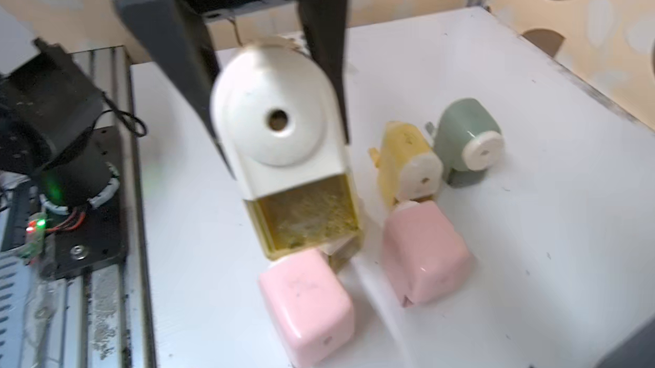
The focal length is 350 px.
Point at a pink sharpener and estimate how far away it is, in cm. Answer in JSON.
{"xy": [309, 303], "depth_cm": 25.5}
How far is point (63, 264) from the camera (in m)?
0.335
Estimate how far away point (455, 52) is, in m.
0.648
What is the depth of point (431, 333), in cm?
32.1
